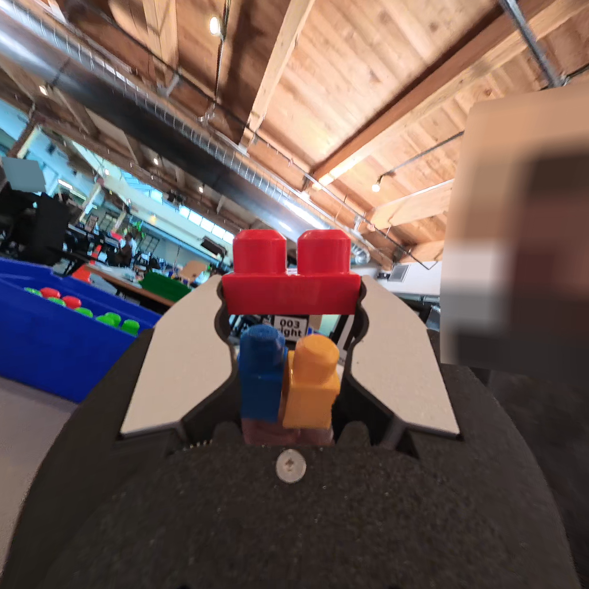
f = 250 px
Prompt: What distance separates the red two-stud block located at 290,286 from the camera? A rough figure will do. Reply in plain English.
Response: About 0.1 meters.

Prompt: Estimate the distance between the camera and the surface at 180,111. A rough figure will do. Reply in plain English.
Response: Roughly 3.3 meters from the viewpoint.

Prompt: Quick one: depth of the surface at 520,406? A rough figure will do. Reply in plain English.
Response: Maybe 0.3 meters.

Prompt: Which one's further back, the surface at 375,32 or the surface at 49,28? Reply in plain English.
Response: The surface at 49,28.

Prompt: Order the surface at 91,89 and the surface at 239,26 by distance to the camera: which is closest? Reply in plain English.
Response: The surface at 239,26 is closer to the camera.

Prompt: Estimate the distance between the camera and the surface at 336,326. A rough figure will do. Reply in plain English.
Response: 0.8 meters.

